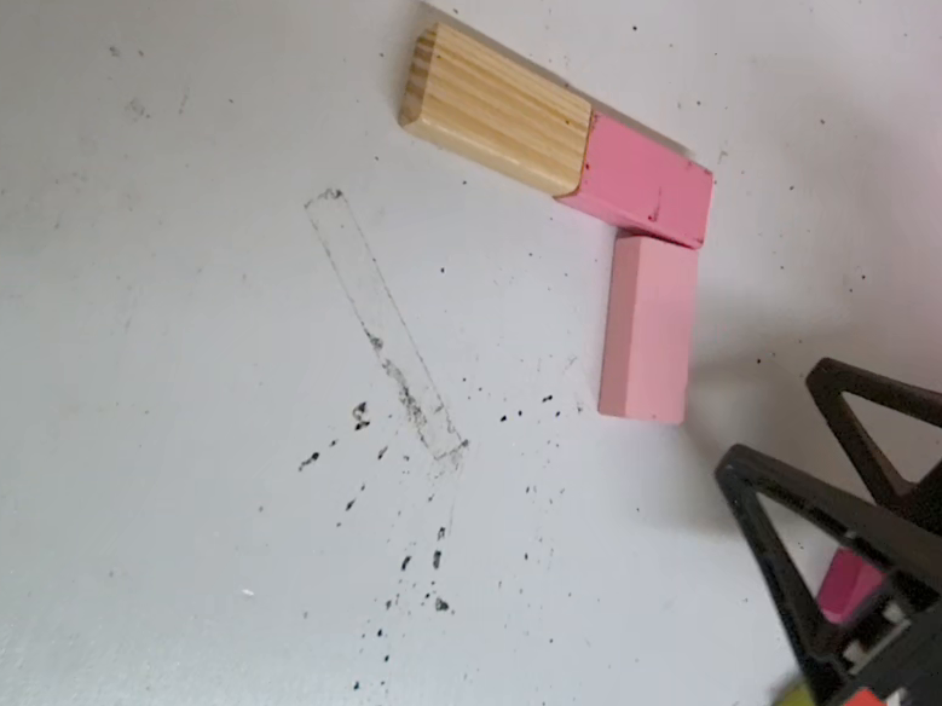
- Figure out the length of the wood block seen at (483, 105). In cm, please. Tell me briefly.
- That's around 6.1 cm.
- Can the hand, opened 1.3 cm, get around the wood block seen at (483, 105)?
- No
